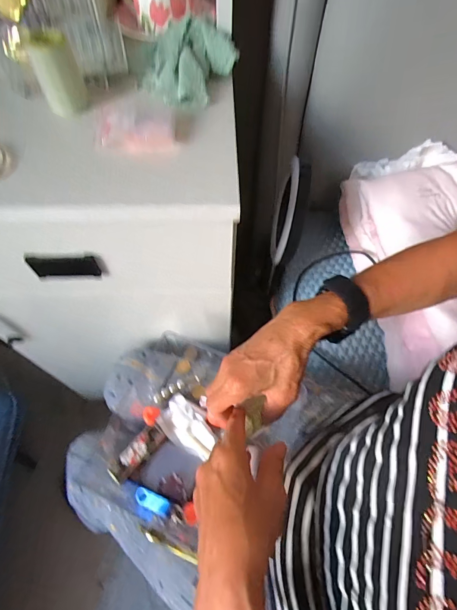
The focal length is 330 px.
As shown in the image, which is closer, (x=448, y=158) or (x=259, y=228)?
(x=448, y=158)

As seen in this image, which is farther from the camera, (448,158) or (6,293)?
(448,158)

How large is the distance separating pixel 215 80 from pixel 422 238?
0.366 m

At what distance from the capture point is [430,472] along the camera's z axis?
166mm

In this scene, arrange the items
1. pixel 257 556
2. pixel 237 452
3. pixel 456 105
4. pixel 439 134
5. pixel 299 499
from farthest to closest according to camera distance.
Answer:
pixel 439 134, pixel 456 105, pixel 299 499, pixel 237 452, pixel 257 556

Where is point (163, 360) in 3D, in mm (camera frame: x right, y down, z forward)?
(-102, 87, 516)

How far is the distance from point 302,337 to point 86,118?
33.5 cm

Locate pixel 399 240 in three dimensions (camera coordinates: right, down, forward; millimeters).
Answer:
(264, -100, 510)

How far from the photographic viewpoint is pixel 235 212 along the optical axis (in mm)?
307

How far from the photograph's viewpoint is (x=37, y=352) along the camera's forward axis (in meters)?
0.601

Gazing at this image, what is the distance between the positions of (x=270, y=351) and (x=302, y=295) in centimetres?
34.6

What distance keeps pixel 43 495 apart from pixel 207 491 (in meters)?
0.754

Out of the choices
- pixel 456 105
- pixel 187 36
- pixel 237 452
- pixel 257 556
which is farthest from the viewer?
pixel 456 105

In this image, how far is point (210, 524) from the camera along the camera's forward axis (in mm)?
231

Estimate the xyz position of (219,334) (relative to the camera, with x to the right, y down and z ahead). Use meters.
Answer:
(-0.015, 0.050, 0.550)

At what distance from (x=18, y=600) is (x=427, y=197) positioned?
1.073 meters

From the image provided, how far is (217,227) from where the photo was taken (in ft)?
1.079

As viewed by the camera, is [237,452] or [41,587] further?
[41,587]

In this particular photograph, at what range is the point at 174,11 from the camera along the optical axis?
41.4 centimetres

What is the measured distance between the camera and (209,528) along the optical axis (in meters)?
0.229

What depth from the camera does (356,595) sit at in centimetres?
19.7

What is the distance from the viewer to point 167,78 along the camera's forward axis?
373 millimetres

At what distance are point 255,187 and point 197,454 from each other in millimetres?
579
